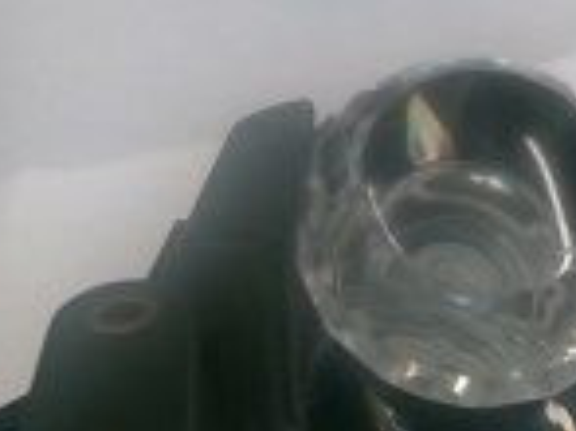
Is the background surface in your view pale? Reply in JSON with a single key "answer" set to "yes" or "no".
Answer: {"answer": "yes"}
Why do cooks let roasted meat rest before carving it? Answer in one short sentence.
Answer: Resting helps the meat keep more of its juices when it is cut.
what depth is the point located at (476,221) at
Answer: Measured from the camera, the point located at (476,221) is 3.2 in away.
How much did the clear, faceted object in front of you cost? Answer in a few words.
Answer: Can't tell from the photo.
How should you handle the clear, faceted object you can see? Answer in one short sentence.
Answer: Grip it gently but securely, since its smooth surface could slip or chip.
Could you estimate how far the spot at pixel (127,64) is from the camera?
Answer: In this image, the depth of the spot at pixel (127,64) is roughly 6.5 in.
How far away from the viewer does the spot at pixel (354,217) sit?
Answer: The spot at pixel (354,217) appears at a camera distance of 3.2 in.
how far apart the point located at (476,221) and the spot at pixel (354,217)
Answer: The real-world distance between the point located at (476,221) and the spot at pixel (354,217) is approximately 0.5 in.
